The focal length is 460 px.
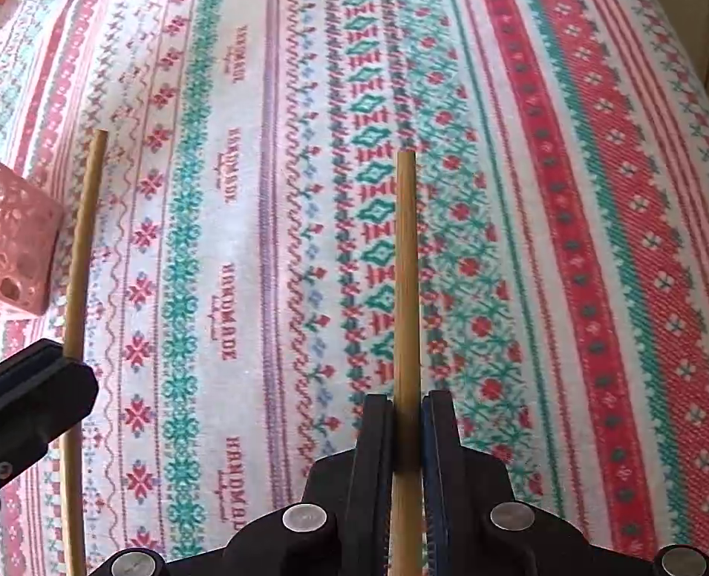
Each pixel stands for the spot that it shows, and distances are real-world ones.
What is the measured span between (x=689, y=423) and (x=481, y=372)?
0.239 feet

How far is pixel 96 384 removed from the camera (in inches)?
5.76

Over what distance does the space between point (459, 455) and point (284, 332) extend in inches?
4.91

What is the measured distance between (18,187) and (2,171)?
14mm

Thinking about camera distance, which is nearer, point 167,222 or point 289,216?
point 289,216

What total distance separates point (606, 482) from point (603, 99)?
0.145 m

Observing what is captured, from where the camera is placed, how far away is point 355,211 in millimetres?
219

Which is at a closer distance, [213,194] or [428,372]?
[428,372]

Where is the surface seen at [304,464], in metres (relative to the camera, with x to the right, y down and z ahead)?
(-0.019, 0.065, 0.193)

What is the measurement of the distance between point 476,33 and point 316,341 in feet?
0.509

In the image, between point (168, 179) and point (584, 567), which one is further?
point (168, 179)

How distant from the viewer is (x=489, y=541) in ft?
0.251

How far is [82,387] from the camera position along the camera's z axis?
0.464 feet

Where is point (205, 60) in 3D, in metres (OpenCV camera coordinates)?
(-0.087, -0.127, 0.283)

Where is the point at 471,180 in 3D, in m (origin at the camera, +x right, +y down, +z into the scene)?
(0.045, -0.041, 0.205)

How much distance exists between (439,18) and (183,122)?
14.3 centimetres

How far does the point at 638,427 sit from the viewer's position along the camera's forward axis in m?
0.153

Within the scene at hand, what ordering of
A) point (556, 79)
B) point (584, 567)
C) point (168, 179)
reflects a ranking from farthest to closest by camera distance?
point (168, 179), point (556, 79), point (584, 567)

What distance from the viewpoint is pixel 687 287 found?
0.522 feet

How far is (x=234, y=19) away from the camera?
0.287 metres

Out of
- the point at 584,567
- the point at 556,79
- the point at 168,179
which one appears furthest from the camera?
the point at 168,179

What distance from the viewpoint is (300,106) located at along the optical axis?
0.247 metres

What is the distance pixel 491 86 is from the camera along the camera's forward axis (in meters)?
0.215
